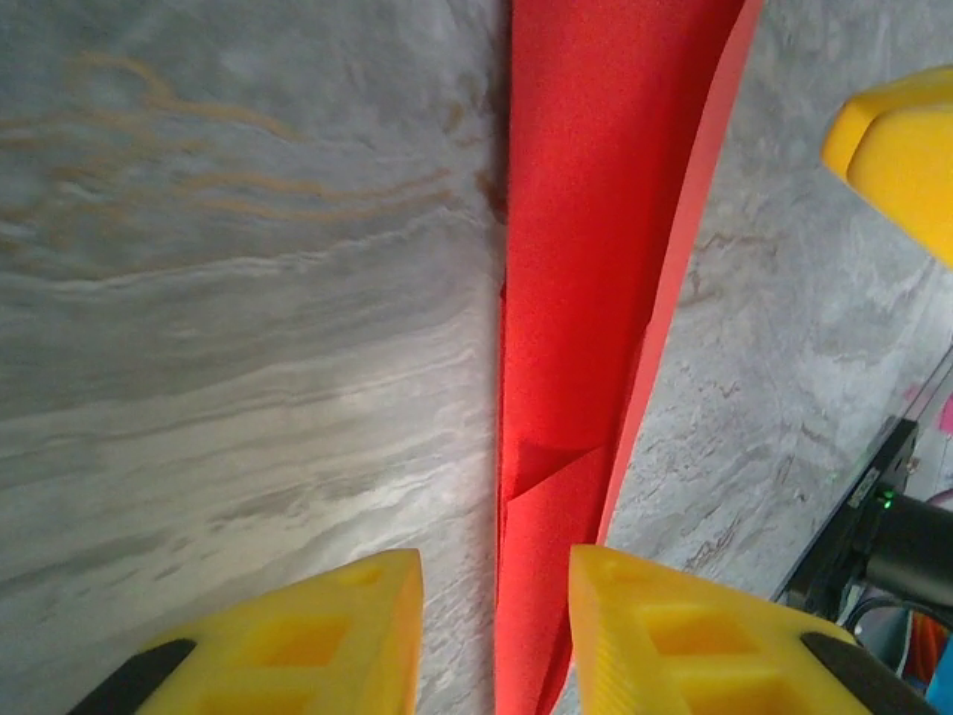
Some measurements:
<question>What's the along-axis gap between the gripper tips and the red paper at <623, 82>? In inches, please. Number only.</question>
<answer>2.4</answer>
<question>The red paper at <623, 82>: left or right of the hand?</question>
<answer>right</answer>
